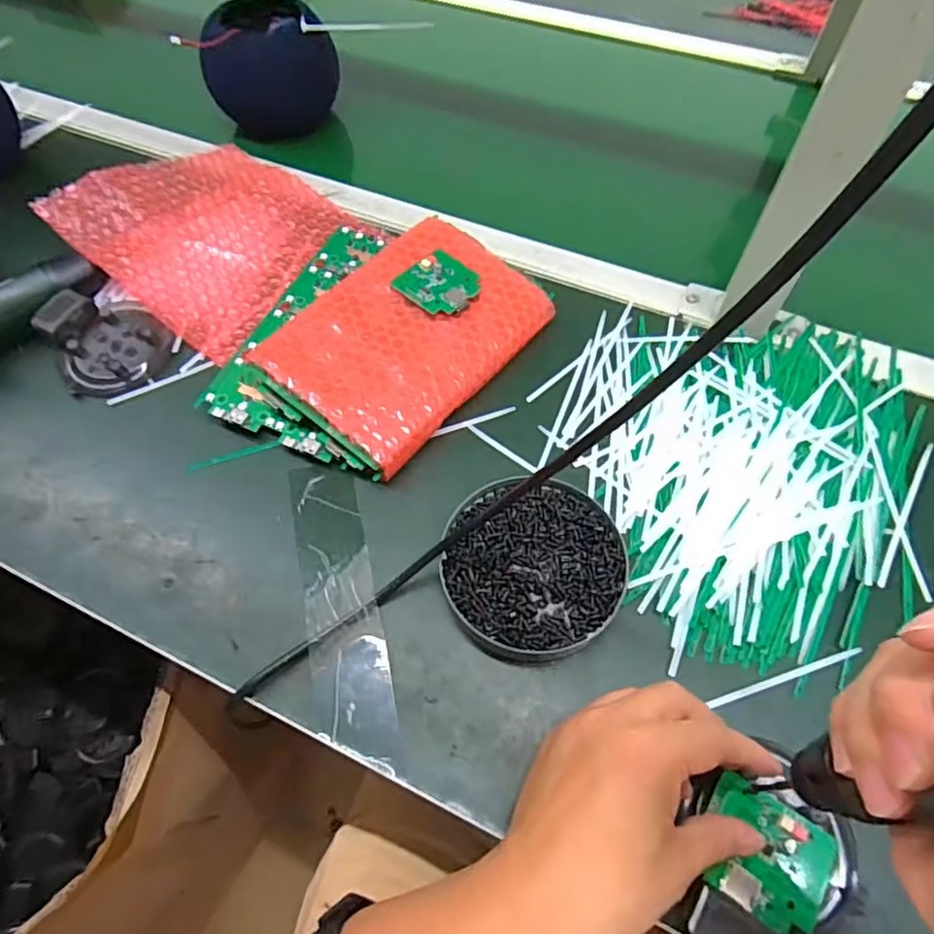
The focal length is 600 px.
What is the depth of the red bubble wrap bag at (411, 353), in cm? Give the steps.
Edges: (315, 423), (488, 249)
True span ≈ 18.8 cm
Apparent span = sqrt((488 - 315)^2 + (423 - 249)^2) = 245 px
Distance = focal length * true span / apparent span = 600 * 18.8 / 245 = 46.0 cm
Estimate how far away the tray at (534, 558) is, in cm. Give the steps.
Edges: (438, 566), (629, 566)
True span ≈ 11.9 cm
Apparent span = 629 - 438 = 191 px
Distance = focal length * true span / apparent span = 600 * 11.9 / 191 = 37.4 cm
